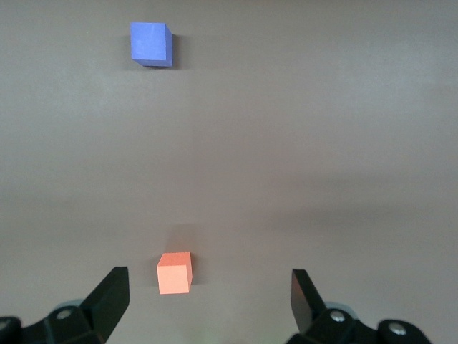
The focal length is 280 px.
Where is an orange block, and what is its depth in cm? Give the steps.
Location: (174, 266)
Opposite edges: (173, 253), (175, 293)
Apparent size = √((175 − 173)² + (293 − 253)²) = 40 px
Real size ≈ 8.1 cm
Depth = focal length × real size ÷ apparent size = 280 × 8.1 ÷ 40 = 56.7 cm
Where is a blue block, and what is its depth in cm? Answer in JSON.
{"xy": [150, 37], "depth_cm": 47.3}
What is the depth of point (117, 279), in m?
0.14
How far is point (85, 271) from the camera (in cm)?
61.5
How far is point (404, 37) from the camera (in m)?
0.54
